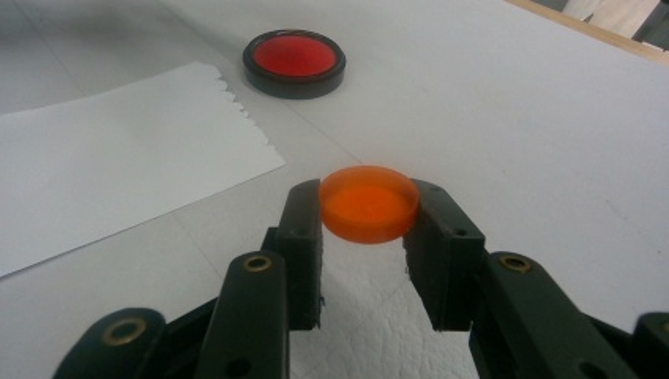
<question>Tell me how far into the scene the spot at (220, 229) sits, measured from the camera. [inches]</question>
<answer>6.0 inches</answer>
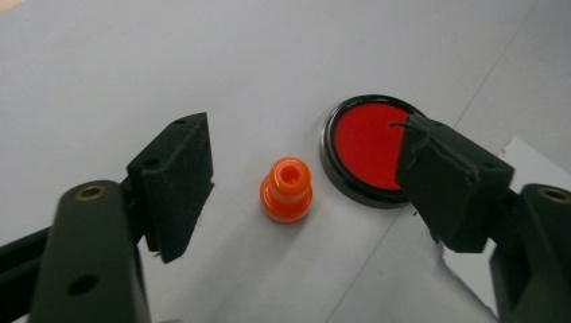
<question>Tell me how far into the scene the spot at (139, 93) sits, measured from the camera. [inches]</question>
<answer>7.1 inches</answer>
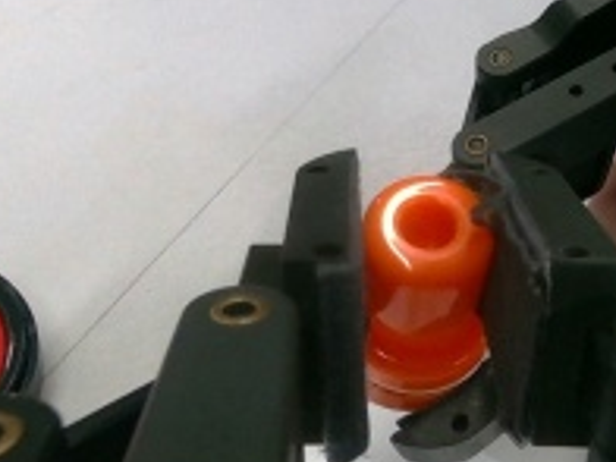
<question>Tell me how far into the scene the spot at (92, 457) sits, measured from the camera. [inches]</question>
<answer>2.7 inches</answer>
